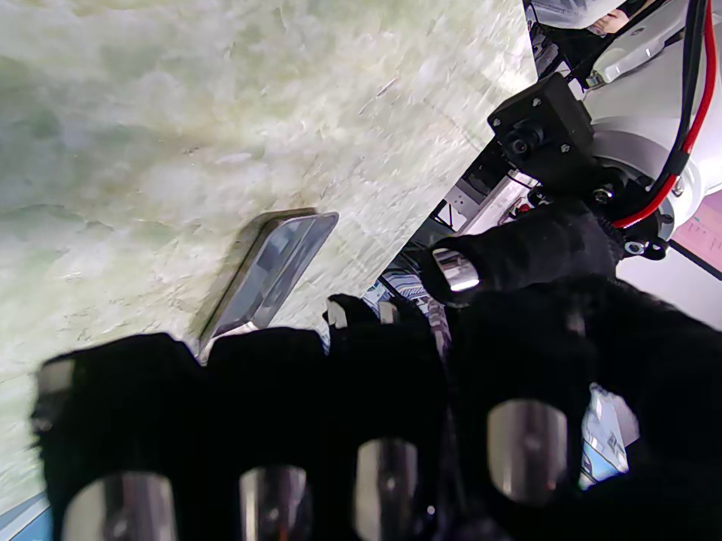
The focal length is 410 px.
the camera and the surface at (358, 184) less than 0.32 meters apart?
no
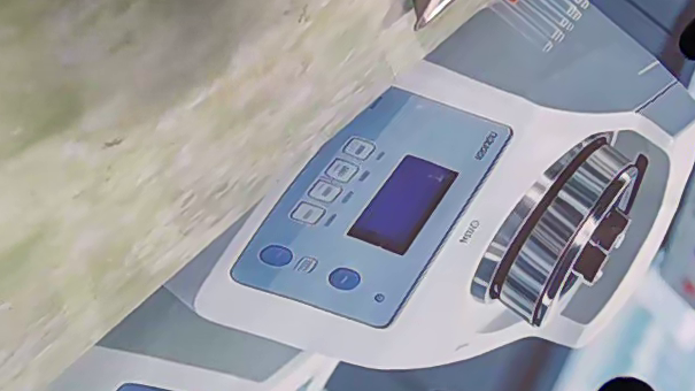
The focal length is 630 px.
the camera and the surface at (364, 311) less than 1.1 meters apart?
yes
